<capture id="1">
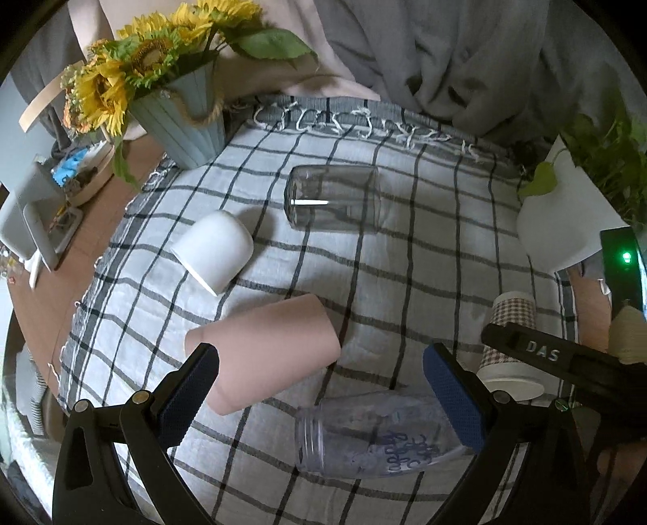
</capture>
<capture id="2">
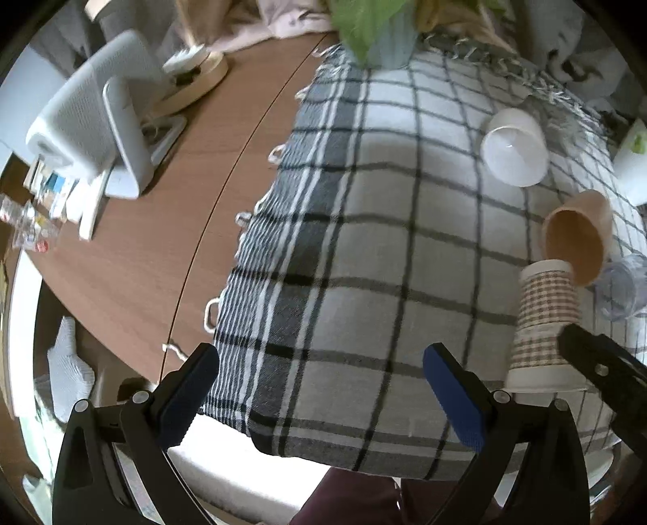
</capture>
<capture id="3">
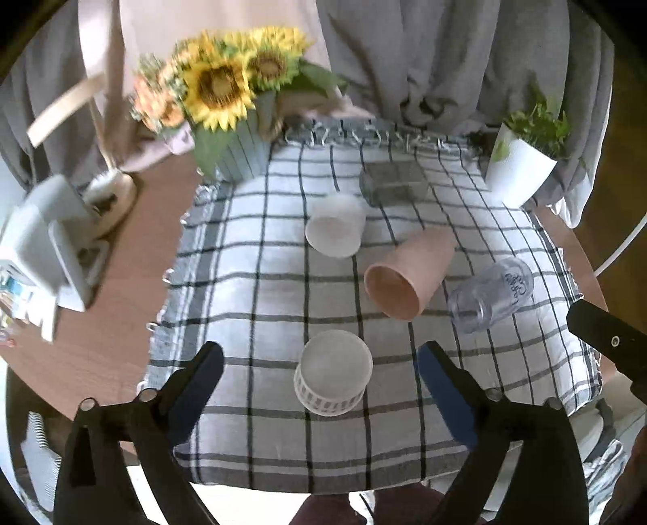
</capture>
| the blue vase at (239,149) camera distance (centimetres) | 34 |
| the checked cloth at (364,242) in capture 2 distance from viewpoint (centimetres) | 19 |
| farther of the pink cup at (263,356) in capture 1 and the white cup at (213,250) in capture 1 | white cup |
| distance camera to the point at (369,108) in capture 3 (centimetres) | 49 |
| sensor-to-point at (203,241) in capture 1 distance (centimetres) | 20 |
